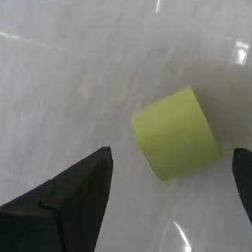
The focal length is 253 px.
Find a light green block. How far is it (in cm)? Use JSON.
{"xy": [176, 134], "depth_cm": 11.2}
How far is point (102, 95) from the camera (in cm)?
13.2
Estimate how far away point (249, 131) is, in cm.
12.5
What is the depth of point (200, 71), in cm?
12.5
